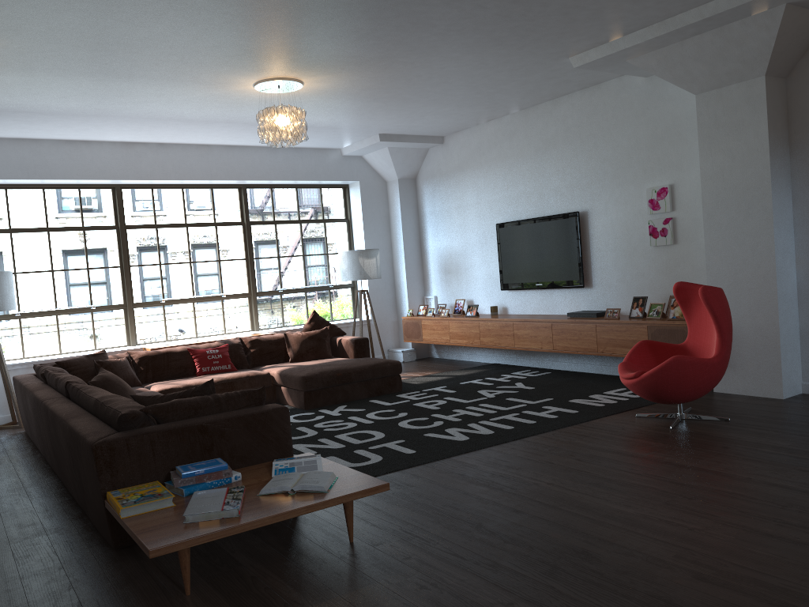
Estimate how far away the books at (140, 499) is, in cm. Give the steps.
Opposite edges: (110, 506), (171, 493)
Real size ≈ 29.0 cm
Apparent size = sqrt((171 - 110)^2 + (506 - 493)^2) = 62 px
Focal length ≈ 700 px
Distance from the camera = focal length * real size / apparent size = 700 * 29.0 / 62 = 327.4 cm
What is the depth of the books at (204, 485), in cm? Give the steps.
Opposite edges: (169, 490), (241, 478)
Real size ≈ 36.9 cm
Apparent size = sqrt((241 - 169)^2 + (490 - 478)^2) = 73 px
Distance from the camera = focal length * real size / apparent size = 700 * 36.9 / 73 = 353.8 cm
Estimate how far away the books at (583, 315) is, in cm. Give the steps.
Opposite edges: (566, 314), (604, 314)
Real size ≈ 39.7 cm
Apparent size = 604 - 566 = 38 px
Distance from the camera = focal length * real size / apparent size = 700 * 39.7 / 38 = 731.3 cm
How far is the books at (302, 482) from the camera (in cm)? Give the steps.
Opposite edges: (265, 484), (336, 480)
Real size ≈ 33.7 cm
Apparent size = sqrt((336 - 265)^2 + (484 - 480)^2) = 71 px
Distance from the camera = focal length * real size / apparent size = 700 * 33.7 / 71 = 332.3 cm
